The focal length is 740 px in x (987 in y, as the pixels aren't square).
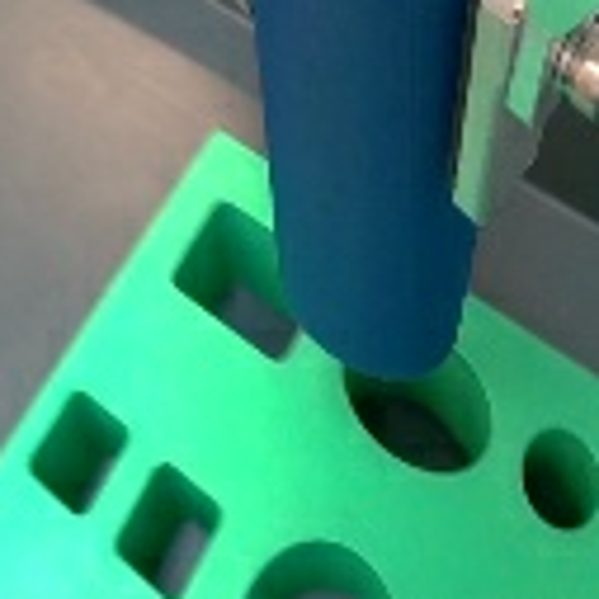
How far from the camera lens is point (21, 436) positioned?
260mm

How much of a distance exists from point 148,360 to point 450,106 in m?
0.17

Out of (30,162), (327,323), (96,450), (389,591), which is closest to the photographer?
(327,323)

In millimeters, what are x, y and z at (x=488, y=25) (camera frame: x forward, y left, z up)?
(112, -30, 32)

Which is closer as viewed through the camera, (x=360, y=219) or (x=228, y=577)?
(x=360, y=219)

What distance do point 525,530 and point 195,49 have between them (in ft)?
0.82

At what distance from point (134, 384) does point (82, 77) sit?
171 mm

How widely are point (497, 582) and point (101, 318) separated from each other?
154mm

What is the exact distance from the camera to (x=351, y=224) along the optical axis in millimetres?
151

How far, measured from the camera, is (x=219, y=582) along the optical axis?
0.24 meters

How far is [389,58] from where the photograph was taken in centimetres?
12.2

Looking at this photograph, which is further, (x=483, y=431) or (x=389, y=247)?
(x=483, y=431)

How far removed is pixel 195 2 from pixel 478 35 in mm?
314

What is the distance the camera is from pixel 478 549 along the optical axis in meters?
0.24

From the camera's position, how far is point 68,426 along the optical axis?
27.1 centimetres

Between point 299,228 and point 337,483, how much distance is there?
10.4 cm

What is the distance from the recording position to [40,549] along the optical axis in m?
0.24

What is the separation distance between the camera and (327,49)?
0.12 meters

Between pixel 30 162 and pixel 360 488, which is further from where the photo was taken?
pixel 30 162

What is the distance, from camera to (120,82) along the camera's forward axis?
382mm

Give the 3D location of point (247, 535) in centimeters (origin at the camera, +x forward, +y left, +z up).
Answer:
(24.3, 1.6, -5.6)

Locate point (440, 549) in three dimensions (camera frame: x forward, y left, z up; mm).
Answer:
(238, -45, -59)

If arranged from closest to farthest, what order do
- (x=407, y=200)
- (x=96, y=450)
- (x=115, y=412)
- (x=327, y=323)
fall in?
(x=407, y=200), (x=327, y=323), (x=115, y=412), (x=96, y=450)
